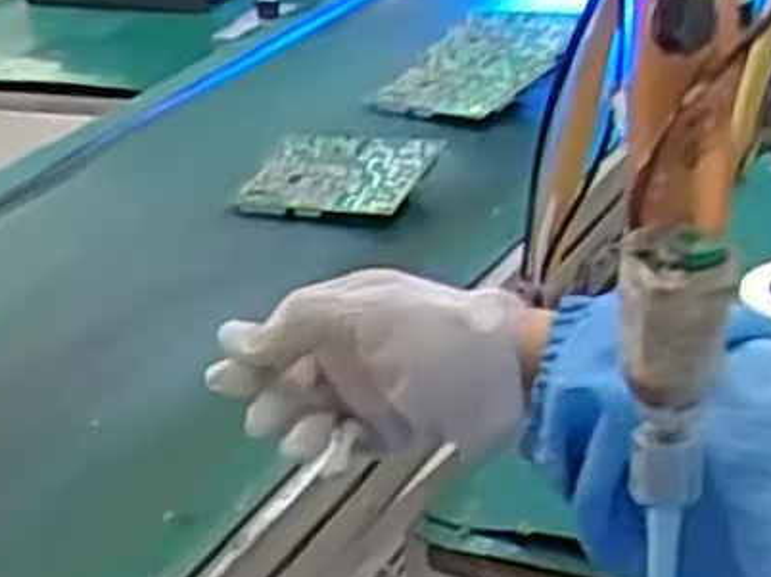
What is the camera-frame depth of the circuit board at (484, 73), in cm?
121.1
